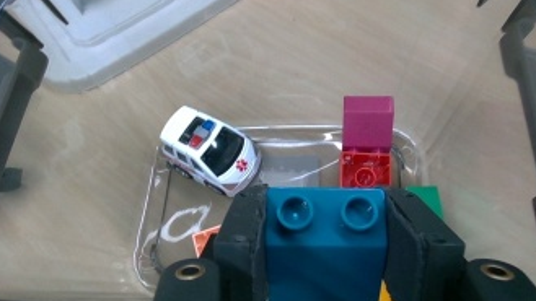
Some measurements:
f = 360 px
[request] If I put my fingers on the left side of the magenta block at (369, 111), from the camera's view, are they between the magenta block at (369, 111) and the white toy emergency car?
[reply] yes
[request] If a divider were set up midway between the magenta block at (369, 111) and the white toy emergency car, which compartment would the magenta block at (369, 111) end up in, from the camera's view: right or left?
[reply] right
